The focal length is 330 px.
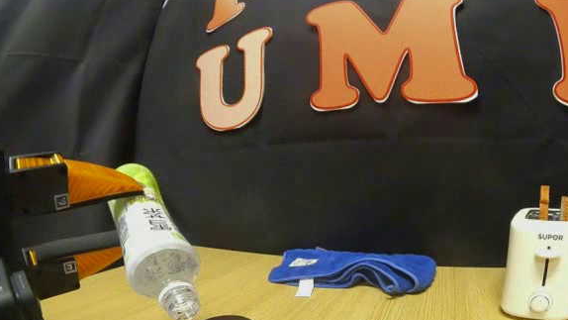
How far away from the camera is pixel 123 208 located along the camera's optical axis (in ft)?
0.786

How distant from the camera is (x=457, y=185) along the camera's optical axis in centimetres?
50.4

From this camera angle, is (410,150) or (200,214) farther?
(200,214)

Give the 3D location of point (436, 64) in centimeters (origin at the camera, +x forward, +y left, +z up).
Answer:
(51.0, -26.8, 21.4)

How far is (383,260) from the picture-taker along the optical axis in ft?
1.618

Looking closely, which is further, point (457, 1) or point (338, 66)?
point (338, 66)

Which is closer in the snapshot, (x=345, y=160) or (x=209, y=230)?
(x=345, y=160)

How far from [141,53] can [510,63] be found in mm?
1227

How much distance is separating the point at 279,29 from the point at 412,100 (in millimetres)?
408

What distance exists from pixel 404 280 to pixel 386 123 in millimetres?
335

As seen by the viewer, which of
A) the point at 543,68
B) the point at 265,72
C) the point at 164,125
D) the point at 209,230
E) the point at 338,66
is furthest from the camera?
the point at 164,125

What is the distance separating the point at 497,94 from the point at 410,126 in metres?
0.180

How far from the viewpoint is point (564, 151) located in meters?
0.369

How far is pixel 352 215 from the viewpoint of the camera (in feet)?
2.088

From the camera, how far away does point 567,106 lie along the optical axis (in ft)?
1.173

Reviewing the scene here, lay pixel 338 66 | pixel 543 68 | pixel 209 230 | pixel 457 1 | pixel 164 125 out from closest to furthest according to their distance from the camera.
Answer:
pixel 543 68, pixel 457 1, pixel 338 66, pixel 209 230, pixel 164 125

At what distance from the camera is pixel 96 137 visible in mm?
950

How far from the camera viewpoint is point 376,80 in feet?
1.929

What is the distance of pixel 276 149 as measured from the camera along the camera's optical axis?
2.427ft

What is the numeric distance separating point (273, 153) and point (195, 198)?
1.100ft

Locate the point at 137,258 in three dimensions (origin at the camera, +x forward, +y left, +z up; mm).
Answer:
(182, 101, -67)

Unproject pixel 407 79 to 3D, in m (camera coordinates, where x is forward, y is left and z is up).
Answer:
(0.549, -0.224, 0.182)

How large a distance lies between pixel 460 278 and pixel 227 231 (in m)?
0.620
